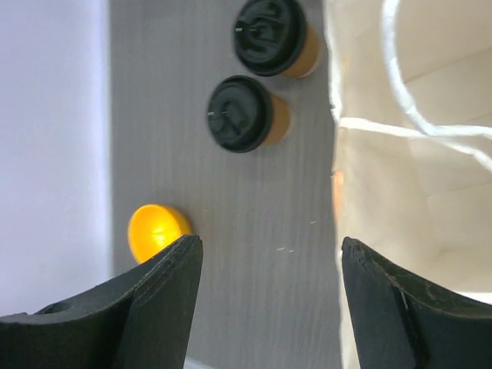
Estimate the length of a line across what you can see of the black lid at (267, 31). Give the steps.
Actual size ≈ 8.0 cm
Edges: (239, 15), (301, 51)
Size in pixels = √((301 − 239)² + (51 − 15)²) = 72 px
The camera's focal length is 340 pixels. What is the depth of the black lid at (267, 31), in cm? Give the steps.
Distance = focal length × actual size ÷ size in pixels = 340 × 8.0 ÷ 72 = 37.8 cm
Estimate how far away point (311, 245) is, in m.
0.48
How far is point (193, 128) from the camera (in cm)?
55.3
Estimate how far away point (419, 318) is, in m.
0.07
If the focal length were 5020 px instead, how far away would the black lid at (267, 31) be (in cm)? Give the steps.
Distance = focal length × actual size ÷ size in pixels = 5020 × 8.0 ÷ 72 = 557.8 cm
